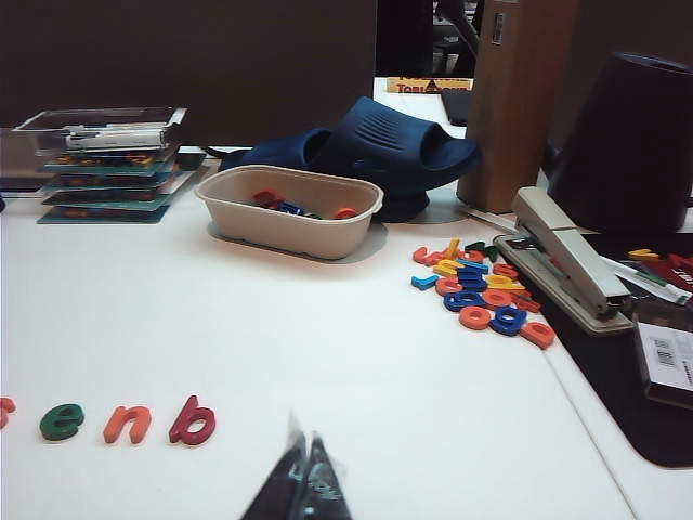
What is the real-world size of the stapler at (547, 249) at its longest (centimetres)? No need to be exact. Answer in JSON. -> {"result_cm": 15}
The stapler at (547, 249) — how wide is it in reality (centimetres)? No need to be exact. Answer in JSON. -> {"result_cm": 5}
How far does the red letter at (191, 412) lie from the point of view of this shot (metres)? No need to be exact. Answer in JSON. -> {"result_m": 0.30}
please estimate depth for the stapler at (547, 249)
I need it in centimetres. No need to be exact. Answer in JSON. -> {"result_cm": 43}
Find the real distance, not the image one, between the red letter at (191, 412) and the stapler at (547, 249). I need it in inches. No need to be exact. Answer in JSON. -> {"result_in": 12}
